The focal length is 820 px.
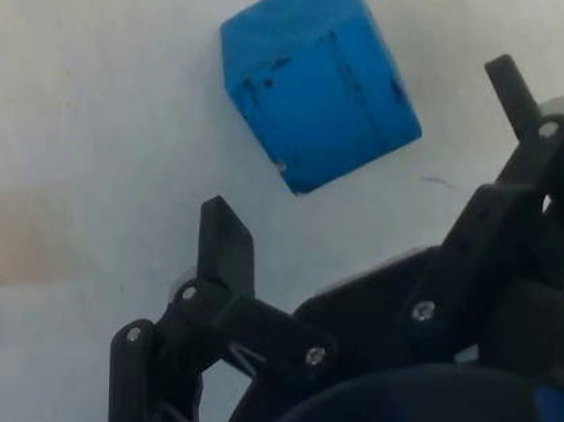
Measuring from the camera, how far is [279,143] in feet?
0.88

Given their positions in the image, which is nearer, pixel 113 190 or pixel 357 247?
pixel 113 190

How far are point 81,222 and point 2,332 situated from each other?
7.6cm

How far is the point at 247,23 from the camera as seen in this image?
283mm

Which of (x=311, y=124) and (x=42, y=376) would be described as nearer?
(x=311, y=124)

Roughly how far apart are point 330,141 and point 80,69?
99 millimetres

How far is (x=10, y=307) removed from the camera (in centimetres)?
36.5

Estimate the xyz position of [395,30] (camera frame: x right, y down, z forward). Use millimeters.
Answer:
(41, -65, 303)

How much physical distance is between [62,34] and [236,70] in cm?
7.3

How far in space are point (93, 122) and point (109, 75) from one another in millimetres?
21

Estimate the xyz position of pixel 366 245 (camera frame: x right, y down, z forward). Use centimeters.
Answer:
(3.7, 1.5, 36.1)

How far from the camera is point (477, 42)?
309 millimetres

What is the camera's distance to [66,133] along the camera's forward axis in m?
0.32

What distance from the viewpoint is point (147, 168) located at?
328mm

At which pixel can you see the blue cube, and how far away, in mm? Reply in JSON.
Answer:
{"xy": [319, 73], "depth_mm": 255}

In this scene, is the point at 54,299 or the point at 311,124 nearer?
the point at 311,124

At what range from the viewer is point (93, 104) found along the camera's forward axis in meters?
0.31

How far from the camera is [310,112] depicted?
263mm
